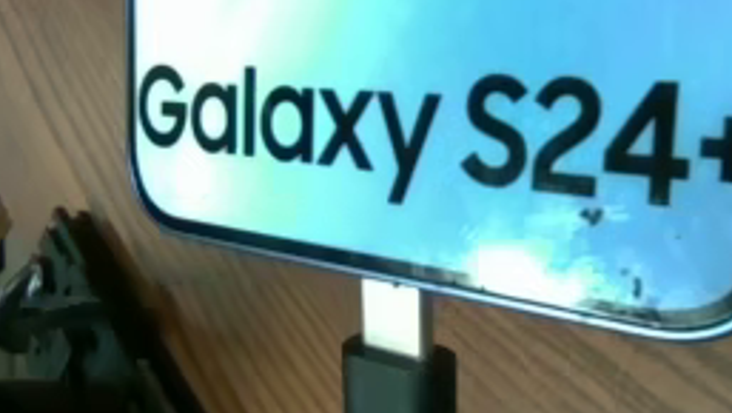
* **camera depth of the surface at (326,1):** 9 cm
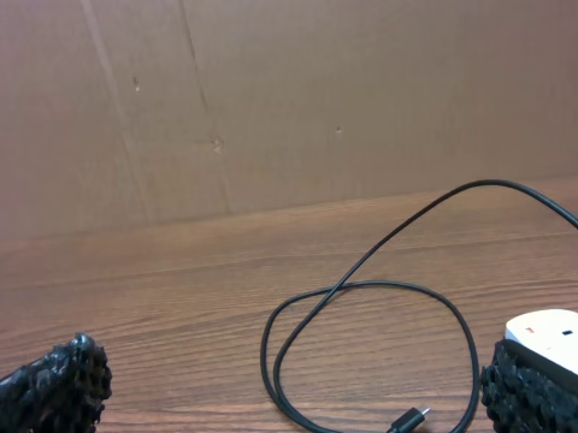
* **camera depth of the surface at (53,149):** 65 cm
